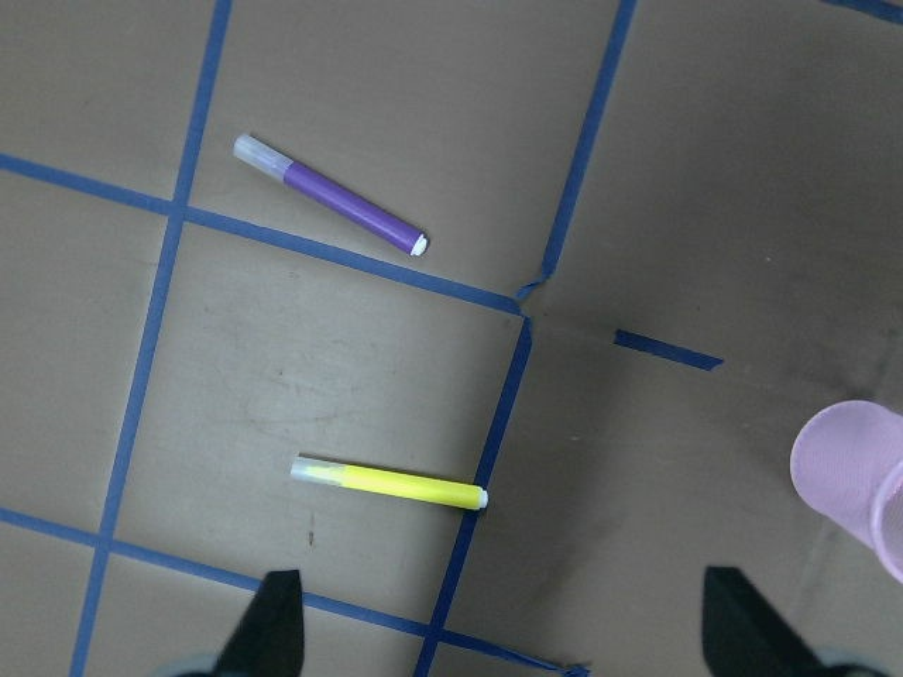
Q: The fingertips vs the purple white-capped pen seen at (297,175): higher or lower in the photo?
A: lower
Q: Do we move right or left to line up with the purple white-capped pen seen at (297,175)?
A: left
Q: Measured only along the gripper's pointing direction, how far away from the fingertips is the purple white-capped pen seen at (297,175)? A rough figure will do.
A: 26 centimetres
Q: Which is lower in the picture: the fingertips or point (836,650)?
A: point (836,650)
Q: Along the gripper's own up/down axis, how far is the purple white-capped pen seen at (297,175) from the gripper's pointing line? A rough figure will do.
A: up by 13 centimetres
